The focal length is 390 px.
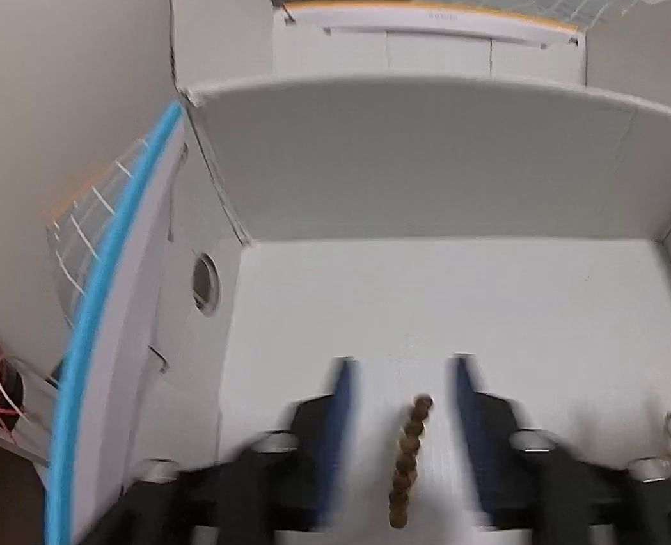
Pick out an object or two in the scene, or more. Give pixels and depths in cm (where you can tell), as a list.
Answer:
- white open box [443,305]: 22.6 cm
- brown bead bracelet [408,462]

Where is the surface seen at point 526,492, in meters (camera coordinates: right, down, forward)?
(0.036, 0.044, 0.062)

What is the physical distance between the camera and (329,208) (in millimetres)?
235

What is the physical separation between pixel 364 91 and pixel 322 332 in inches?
5.20

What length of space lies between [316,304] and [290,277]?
26 mm

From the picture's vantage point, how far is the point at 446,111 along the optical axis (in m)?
0.17

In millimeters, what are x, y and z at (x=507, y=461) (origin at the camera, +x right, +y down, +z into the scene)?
(35, 40, 70)

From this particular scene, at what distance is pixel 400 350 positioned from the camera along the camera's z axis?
8.39 inches

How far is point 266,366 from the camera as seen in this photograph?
0.22 metres

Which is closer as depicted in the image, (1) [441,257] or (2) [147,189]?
(2) [147,189]

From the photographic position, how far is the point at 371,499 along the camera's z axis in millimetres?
171

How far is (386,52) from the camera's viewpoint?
347 mm

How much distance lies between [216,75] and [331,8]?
0.21 m

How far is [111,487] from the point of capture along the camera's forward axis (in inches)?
3.96

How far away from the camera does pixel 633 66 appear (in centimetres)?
24.3

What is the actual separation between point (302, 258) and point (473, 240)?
11.2 centimetres

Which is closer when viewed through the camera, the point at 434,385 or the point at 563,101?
the point at 563,101

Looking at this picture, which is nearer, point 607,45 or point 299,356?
point 299,356
